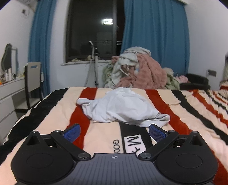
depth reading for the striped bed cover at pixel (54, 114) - 38.9 cm
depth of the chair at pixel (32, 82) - 99.8 cm
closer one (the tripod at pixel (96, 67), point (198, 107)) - Point (198, 107)
